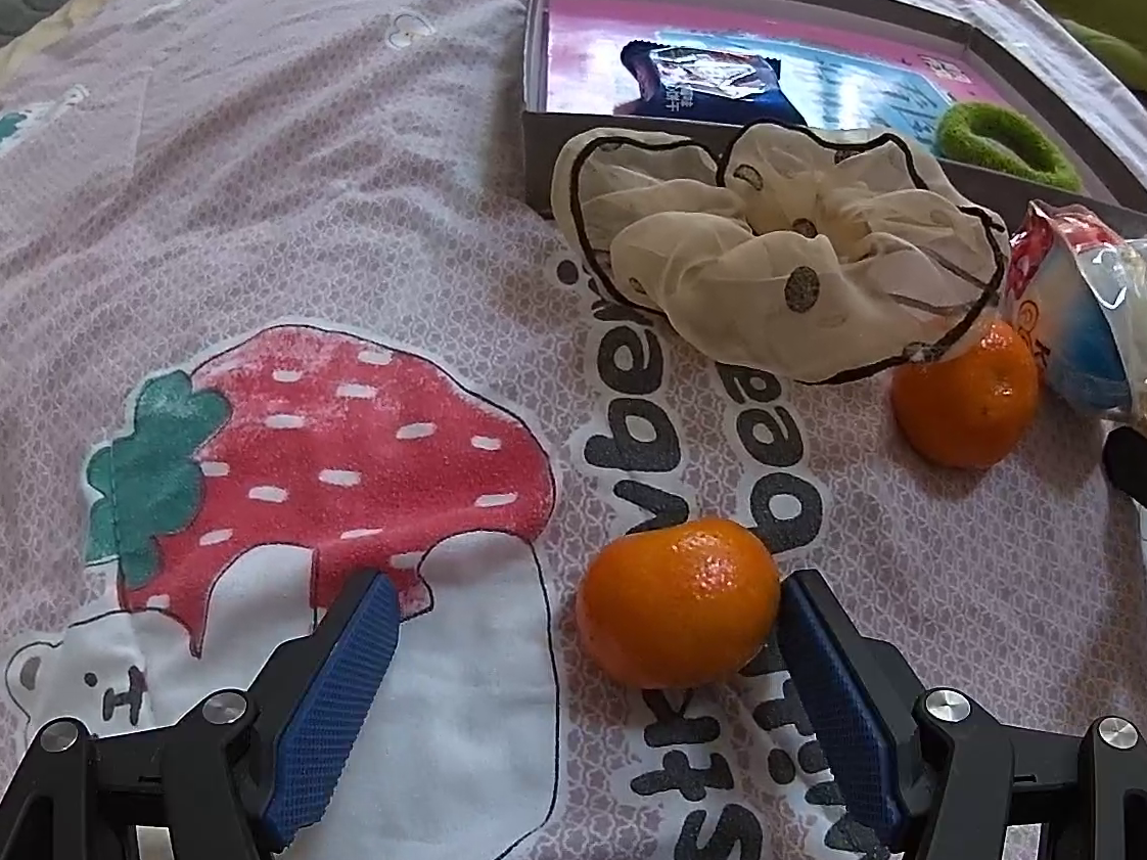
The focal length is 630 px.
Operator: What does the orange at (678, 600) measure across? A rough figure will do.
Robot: 38 mm
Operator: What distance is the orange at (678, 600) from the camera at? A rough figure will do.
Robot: 102 mm
